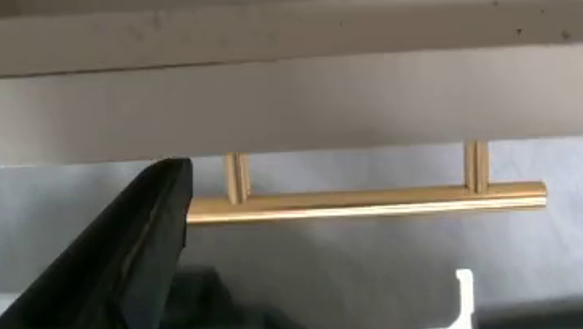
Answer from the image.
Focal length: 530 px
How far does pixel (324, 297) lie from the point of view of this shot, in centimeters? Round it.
Somewhere near 64 centimeters.
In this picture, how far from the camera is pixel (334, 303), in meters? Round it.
Its depth is about 0.64 meters.
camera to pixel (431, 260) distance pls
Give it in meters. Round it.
That's 0.64 meters.
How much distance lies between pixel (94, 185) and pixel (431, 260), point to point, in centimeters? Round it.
About 39 centimeters.
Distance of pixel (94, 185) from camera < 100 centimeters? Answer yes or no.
yes
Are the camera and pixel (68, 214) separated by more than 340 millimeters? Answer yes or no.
yes
